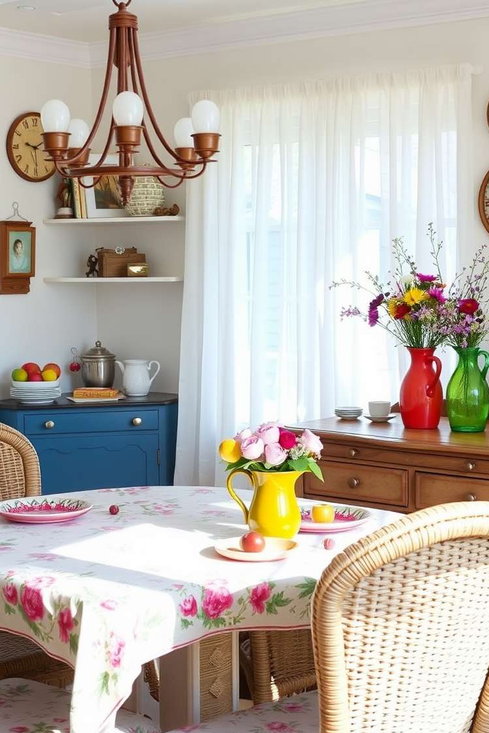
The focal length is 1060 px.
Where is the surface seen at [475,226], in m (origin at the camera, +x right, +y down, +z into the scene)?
(0.93, -0.56, 4.27)

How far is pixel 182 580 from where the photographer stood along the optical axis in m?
2.21

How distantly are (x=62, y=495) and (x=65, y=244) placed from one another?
8.43 feet

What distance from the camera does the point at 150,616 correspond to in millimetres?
2090

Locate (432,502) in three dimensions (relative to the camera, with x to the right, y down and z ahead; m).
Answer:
(0.61, 0.44, 3.43)

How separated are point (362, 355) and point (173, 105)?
5.28ft

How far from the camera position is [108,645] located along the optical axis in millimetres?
2048

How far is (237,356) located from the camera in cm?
488

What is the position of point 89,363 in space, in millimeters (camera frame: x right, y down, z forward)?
(-763, -13, 5216)

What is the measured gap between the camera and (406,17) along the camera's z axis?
14.4ft

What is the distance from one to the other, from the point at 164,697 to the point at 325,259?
96.9 inches

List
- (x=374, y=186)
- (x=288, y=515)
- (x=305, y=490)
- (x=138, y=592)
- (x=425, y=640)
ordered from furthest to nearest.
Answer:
(x=374, y=186)
(x=305, y=490)
(x=288, y=515)
(x=138, y=592)
(x=425, y=640)

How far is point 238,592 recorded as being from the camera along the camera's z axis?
7.24 ft

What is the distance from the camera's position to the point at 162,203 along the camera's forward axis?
5147mm

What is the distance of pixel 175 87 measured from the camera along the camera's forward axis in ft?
16.8

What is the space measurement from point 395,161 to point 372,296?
573 millimetres

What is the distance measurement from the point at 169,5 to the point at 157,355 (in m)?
1.71

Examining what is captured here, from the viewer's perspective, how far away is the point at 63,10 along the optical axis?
180 inches

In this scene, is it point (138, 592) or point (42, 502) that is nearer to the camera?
point (138, 592)

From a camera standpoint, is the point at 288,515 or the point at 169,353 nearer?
the point at 288,515

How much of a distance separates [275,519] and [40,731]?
0.70 meters

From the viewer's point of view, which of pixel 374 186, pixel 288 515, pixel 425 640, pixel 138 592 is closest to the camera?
pixel 425 640

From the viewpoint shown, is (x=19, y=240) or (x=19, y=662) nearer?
(x=19, y=662)
